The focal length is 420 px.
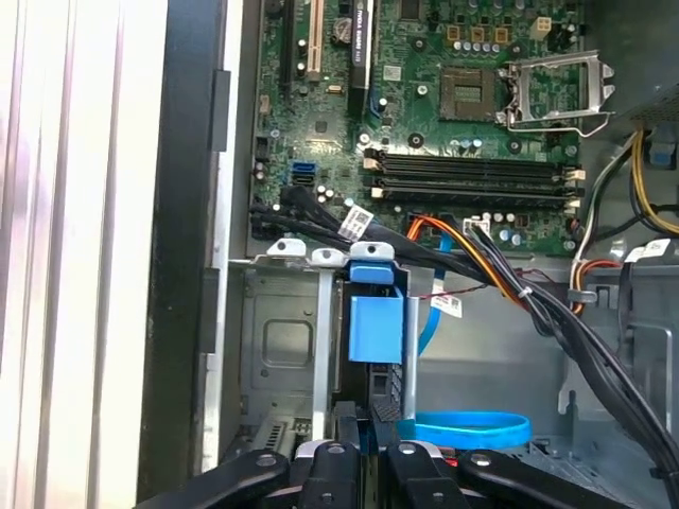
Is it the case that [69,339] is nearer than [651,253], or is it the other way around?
[651,253]

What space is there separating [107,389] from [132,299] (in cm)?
7.2

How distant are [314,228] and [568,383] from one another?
18.9cm

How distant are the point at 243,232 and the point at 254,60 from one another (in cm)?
12.8

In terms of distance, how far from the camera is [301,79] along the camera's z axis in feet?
1.032

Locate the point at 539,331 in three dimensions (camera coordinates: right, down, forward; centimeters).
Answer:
(12.6, 4.4, 26.1)

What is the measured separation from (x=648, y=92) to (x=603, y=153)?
71 millimetres

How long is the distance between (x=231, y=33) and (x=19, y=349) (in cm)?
30.3

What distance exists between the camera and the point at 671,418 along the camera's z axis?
8.73 inches

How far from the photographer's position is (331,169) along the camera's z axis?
312mm

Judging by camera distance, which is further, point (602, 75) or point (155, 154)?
point (602, 75)

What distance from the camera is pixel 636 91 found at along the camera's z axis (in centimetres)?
26.9

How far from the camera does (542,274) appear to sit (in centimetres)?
31.6

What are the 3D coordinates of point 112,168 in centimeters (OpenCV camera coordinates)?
(-17.7, -7.3, 32.9)

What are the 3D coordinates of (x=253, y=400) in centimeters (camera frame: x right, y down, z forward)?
(-6.4, 10.5, 31.7)

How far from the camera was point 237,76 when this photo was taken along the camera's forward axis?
0.162 meters

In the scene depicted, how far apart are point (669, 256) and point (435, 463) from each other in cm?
20.6

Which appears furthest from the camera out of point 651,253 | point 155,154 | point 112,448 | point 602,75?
point 112,448

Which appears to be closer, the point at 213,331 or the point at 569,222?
the point at 213,331

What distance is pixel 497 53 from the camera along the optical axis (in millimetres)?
318

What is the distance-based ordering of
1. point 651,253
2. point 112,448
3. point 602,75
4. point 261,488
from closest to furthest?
point 261,488 < point 651,253 < point 602,75 < point 112,448

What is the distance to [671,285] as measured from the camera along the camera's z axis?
22.5cm

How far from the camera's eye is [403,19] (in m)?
0.319
